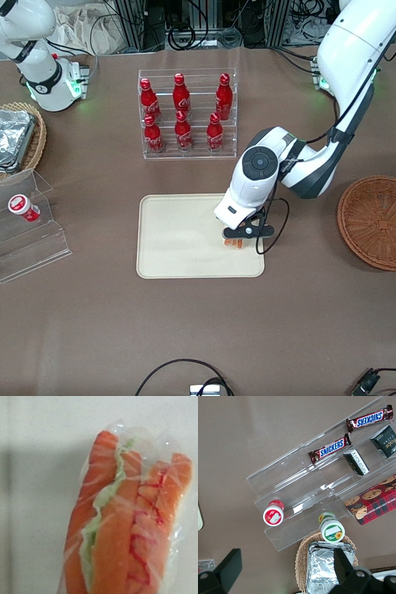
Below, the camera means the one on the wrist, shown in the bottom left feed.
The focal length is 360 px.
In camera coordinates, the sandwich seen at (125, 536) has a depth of 13.6cm.
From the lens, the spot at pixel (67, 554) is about 13.7cm away.
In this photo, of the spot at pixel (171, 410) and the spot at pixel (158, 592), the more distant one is the spot at pixel (171, 410).
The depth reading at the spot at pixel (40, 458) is 23.6cm.
